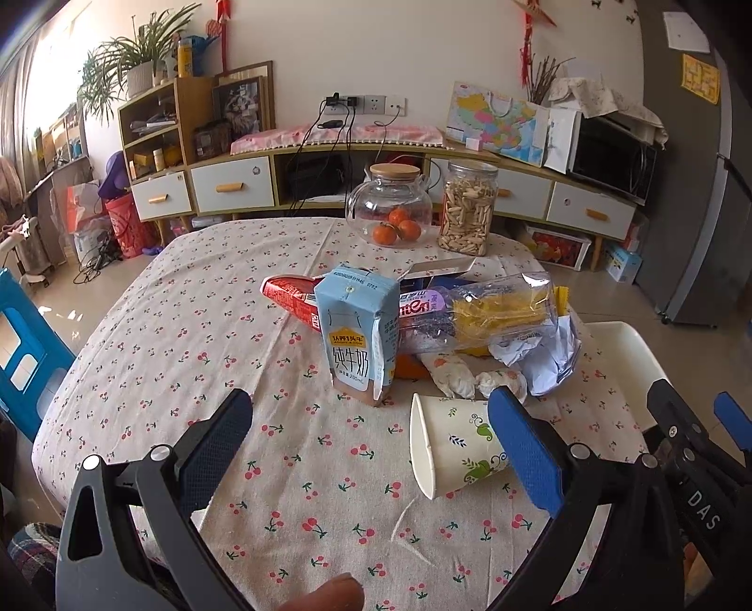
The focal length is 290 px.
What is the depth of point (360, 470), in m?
0.202
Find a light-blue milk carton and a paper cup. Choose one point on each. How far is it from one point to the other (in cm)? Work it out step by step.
Light-blue milk carton: at (358, 302), depth: about 18.0 cm
Paper cup: at (455, 448), depth: about 14.8 cm
Difference in the image plane: about 10.1 cm
Depth difference = 18.0 - 14.8 = 3.2 cm
Distance = sqrt(difference in the image plane^2 + depth difference^2) = sqrt(10.1^2 + 3.2^2) = 10.6 cm
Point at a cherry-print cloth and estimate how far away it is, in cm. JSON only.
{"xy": [317, 497], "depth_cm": 18.2}
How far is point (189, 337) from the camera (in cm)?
30.6
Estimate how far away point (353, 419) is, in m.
0.241
